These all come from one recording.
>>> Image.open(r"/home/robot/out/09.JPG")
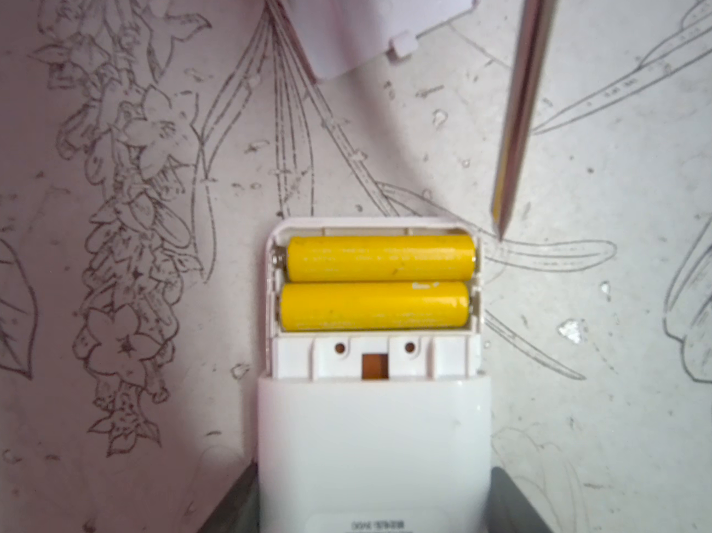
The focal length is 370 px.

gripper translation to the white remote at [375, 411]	right 0 centimeters, up 3 centimeters, back 0 centimeters
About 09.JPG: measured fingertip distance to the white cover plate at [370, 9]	12 centimeters
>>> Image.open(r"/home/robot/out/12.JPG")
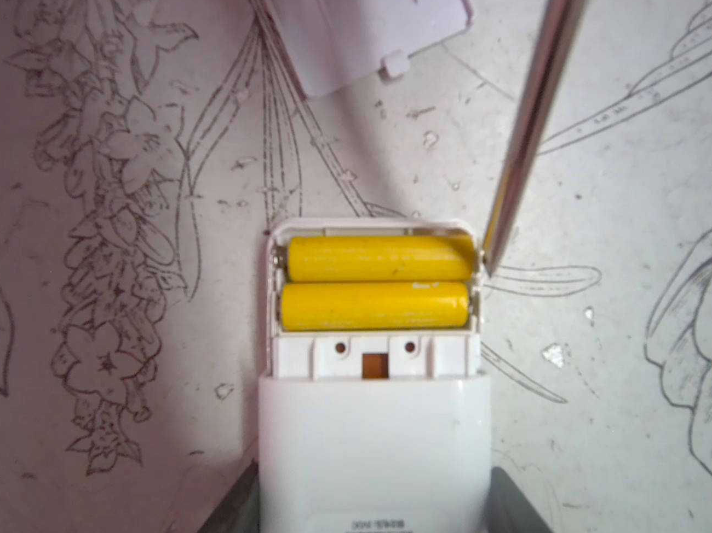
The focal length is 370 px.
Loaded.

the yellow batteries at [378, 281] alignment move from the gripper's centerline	right 0 centimeters, up 5 centimeters
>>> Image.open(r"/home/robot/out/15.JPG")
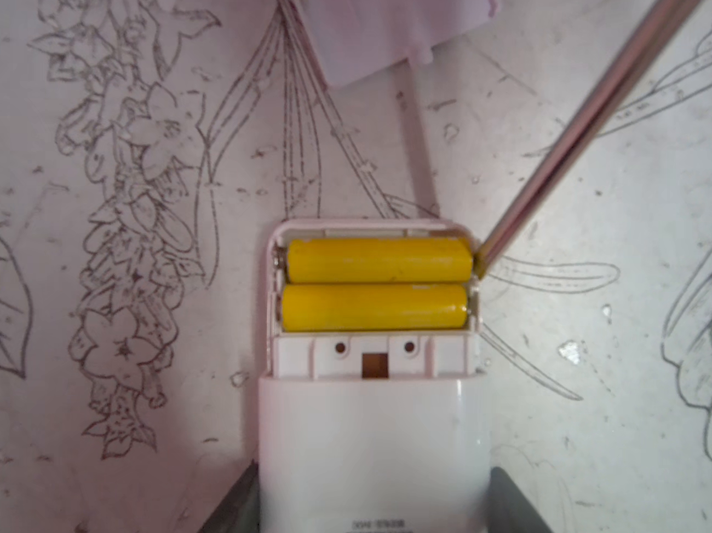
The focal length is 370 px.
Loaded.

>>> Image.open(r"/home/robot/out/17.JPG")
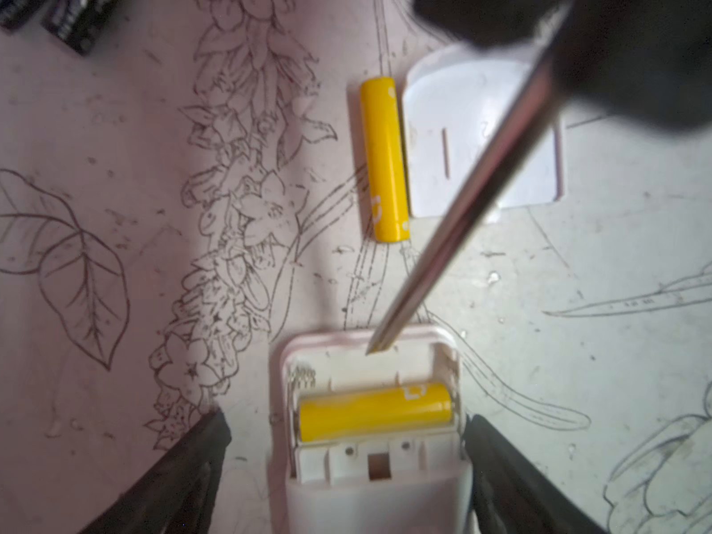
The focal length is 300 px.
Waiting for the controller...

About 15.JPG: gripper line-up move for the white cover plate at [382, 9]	right 0 centimeters, up 10 centimeters
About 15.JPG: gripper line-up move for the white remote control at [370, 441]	left 0 centimeters, up 2 centimeters
